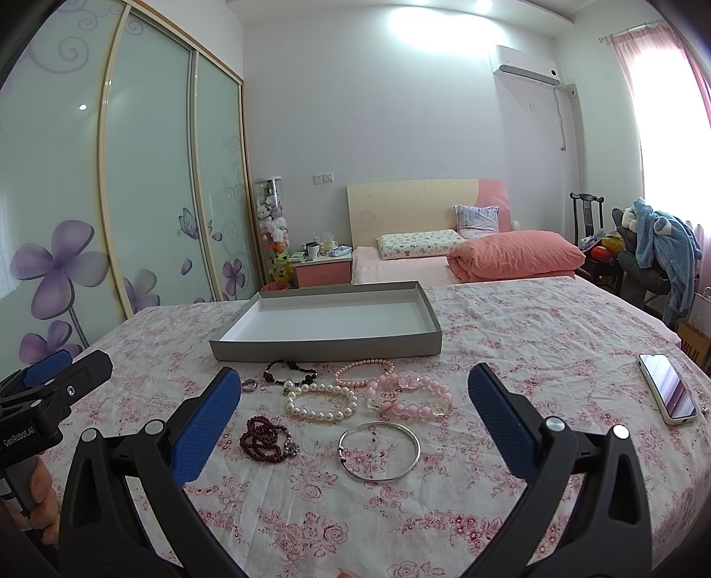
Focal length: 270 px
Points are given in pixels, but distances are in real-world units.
Operator: Quick check: how far is point (315, 216) from point (437, 471)?
Robot: around 2.36 m
Operator: Point (388, 211) nearer to the lens than point (437, 471)?
Robot: no
Operator: Point (368, 96): less than 4 m from camera?
Robot: yes
Operator: what is distance of point (429, 219) to the camera
Robot: around 2.26 m
Operator: Is the camera closer to point (499, 228) than to point (206, 158)?
Robot: no
Operator: Determine the distance from point (388, 211) to point (499, 228).
Robot: around 1.03 m
